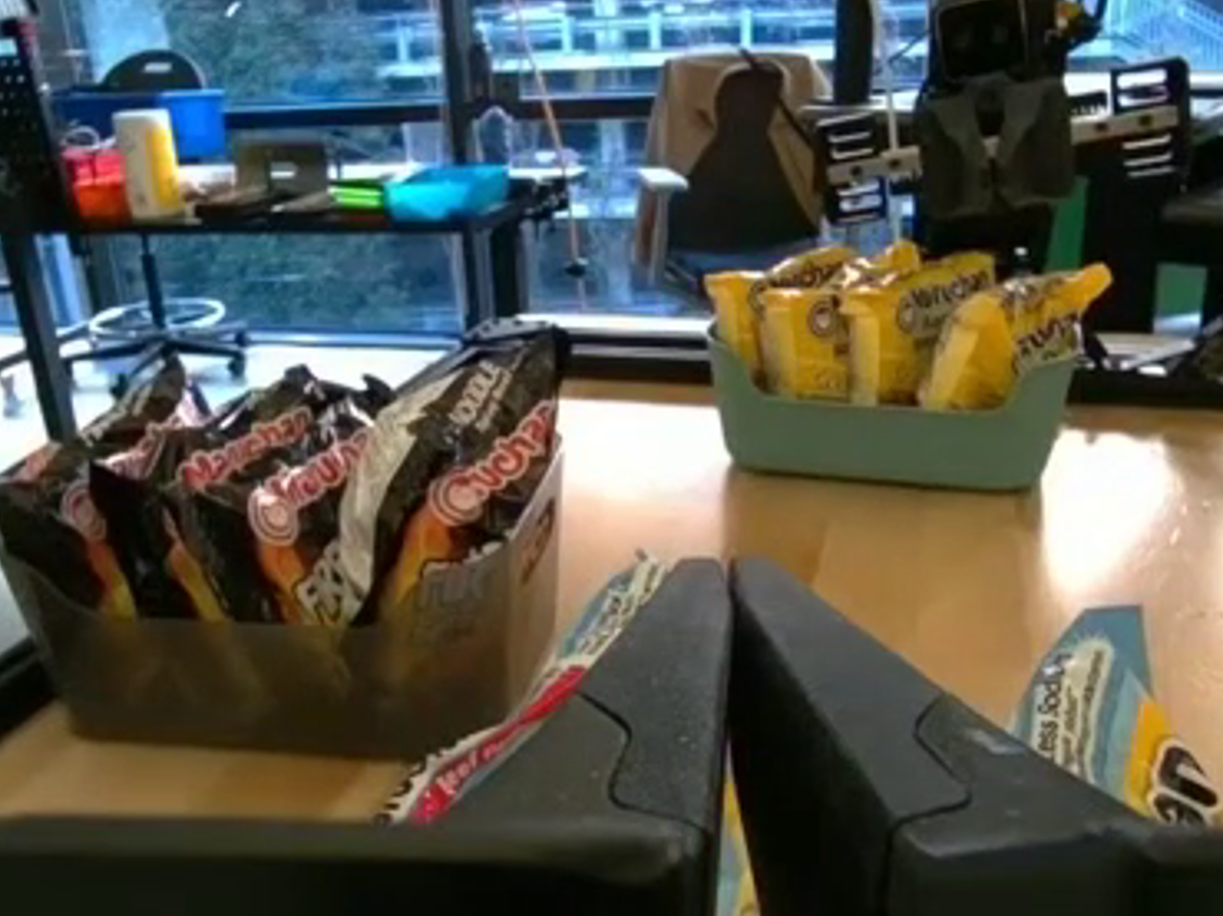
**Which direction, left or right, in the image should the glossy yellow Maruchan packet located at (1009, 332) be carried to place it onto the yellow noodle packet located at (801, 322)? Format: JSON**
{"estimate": "left"}

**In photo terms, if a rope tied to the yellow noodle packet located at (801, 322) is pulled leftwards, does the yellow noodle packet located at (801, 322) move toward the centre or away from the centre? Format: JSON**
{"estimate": "toward the centre"}

